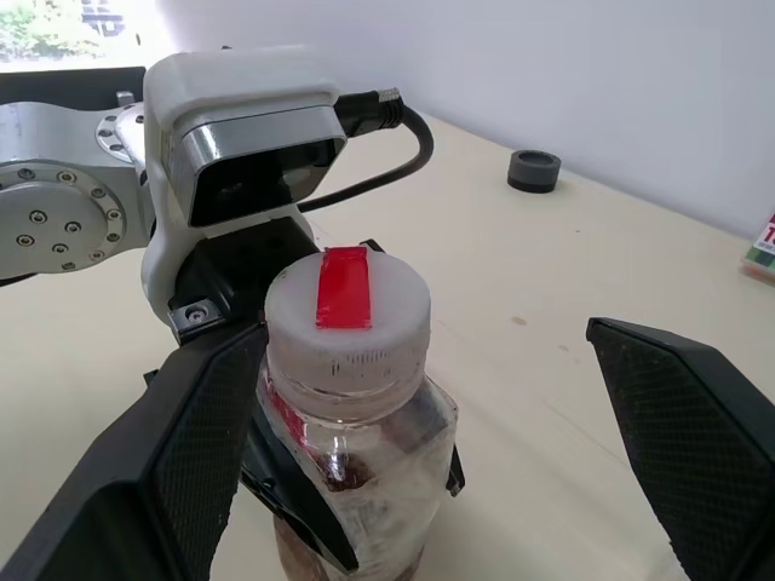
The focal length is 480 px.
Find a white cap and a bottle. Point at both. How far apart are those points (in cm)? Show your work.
White cap: pixel (378, 360), depth ≈ 10.3 cm
Bottle: pixel (348, 398), depth ≈ 10.9 cm
Offset in the image plane ≈ 1.2 cm
Depth offset = 10.9 − 10.3 = 0.6 cm
Straight-line distance = √(offset in the image plane² + depth offset²) = √(1.2² + 0.6²) = 1.3 cm
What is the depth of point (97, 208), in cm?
20.3
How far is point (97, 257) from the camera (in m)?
0.22
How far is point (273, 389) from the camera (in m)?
0.12
